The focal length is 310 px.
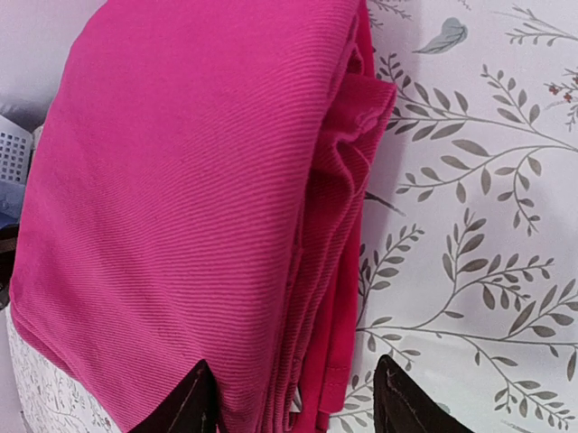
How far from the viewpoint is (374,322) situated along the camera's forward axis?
0.116m

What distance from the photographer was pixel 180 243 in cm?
9.3

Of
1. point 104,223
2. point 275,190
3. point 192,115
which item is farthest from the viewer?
point 104,223

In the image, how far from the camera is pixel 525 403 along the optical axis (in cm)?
8.2

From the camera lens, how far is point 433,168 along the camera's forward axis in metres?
0.110

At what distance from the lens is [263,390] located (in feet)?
0.280

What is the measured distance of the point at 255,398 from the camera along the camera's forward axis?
82 millimetres

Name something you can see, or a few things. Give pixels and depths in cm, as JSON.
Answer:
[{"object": "garment", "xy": [199, 180], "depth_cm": 9.1}]

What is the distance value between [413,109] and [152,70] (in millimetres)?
114

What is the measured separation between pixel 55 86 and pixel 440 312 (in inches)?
17.50

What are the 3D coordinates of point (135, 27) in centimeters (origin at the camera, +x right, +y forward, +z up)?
(-8.3, 13.1, 10.1)

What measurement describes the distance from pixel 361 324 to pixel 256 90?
96 mm

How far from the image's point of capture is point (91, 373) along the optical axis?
12.1cm

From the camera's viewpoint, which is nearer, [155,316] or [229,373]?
[229,373]

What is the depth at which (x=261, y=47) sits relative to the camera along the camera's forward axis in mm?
85

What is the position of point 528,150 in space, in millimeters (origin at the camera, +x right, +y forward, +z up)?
(90, 91, 25)

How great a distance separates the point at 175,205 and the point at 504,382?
0.458ft

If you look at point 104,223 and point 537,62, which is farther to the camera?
point 104,223
